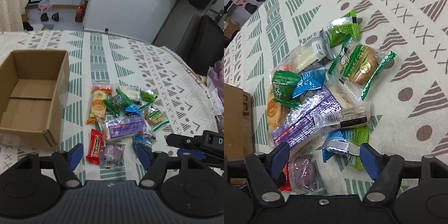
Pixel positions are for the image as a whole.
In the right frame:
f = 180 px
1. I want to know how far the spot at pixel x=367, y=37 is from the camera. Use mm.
227
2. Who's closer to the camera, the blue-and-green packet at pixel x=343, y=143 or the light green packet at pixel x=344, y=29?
blue-and-green packet
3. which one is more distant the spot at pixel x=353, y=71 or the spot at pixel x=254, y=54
spot at pixel x=254, y=54
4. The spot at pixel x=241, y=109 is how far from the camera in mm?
311
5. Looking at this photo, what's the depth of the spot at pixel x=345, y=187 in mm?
196
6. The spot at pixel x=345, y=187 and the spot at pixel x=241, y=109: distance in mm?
244
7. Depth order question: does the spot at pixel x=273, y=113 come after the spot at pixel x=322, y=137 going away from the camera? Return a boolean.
true
